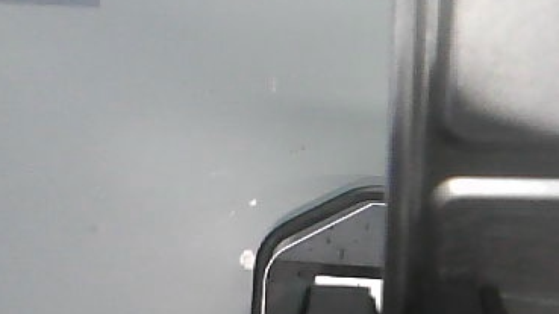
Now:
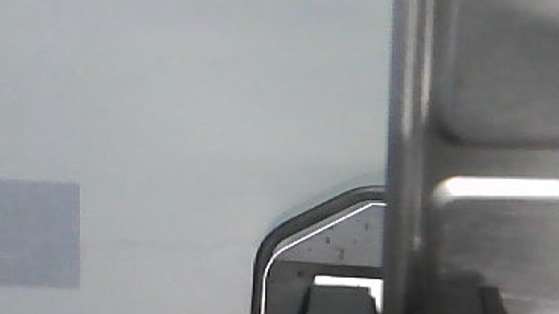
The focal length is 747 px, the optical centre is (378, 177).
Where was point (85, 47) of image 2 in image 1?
[86, 48]
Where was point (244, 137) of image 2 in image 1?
[244, 137]
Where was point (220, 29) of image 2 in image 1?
[220, 30]
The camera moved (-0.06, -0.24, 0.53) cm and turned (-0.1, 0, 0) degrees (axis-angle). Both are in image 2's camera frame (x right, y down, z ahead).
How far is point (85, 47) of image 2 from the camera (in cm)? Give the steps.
Match in image 1: (86, 48)
Lens distortion: small
Corrected for the turn = (86, 48) rotated by (0.1, 0, 0) degrees = (86, 47)
Parallax in x = 86 - 85 = 1 px, too small to triangulate
Depth ~ 93.0 cm
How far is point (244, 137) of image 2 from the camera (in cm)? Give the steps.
Match in image 1: (244, 137)
Lens distortion: small
Corrected for the turn = (244, 137) rotated by (0.1, 0, 0) degrees = (244, 136)
Parallax in y = 136 - 137 = -1 px, too small to triangulate
Depth ~ 95.1 cm
